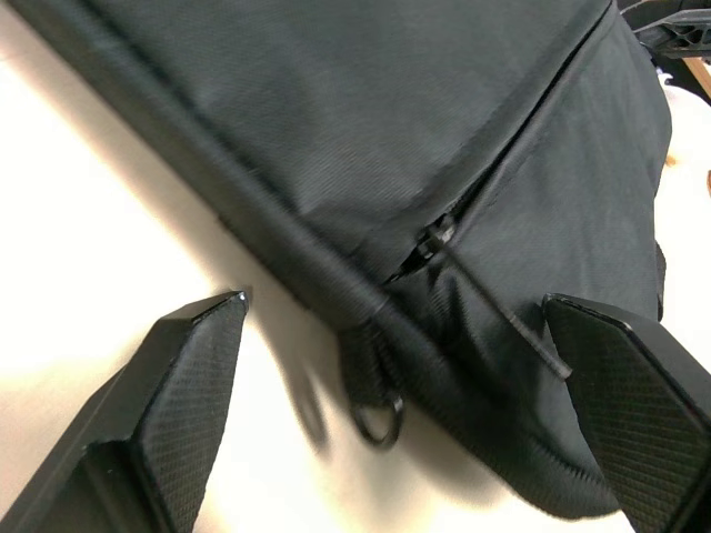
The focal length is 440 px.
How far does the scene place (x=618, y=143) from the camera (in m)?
0.16

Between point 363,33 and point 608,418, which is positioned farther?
point 363,33

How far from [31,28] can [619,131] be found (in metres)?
0.19

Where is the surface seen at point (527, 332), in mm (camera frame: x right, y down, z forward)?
(36, 14, 93)

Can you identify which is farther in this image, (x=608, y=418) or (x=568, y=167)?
(x=568, y=167)

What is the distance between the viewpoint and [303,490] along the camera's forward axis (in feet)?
0.33

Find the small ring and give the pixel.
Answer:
(378, 414)

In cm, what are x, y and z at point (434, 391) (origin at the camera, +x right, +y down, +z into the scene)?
(1.6, 2.6, 9.1)

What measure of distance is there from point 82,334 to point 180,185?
1.67 inches

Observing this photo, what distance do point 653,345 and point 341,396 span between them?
0.07 m

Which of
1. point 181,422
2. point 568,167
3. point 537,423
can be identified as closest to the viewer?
point 181,422

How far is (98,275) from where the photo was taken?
0.10 meters

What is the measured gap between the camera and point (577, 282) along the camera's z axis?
119mm

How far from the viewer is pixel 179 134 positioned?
3.45 inches

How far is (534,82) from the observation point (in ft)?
0.44

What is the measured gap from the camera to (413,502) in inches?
4.42

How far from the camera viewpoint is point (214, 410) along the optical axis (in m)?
0.08
